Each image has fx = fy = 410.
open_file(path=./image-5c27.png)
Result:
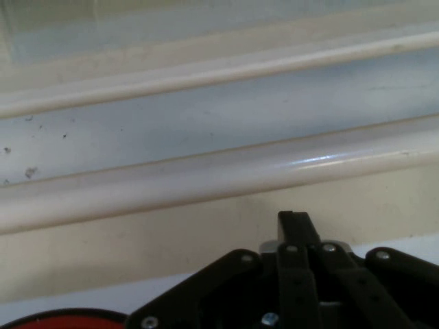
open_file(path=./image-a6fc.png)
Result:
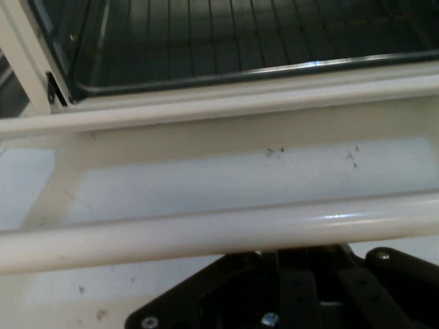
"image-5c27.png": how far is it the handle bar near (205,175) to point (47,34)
They're about 24.9 cm apart.
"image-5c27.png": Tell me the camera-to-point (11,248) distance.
Maybe 25.9 cm.
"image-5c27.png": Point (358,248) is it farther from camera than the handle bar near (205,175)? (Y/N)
Y
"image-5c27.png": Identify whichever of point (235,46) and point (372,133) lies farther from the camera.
Point (235,46) is the more distant one.
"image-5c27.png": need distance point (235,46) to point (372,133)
I'd say 17.6 cm.
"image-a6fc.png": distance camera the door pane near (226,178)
The depth is 39.0 cm.
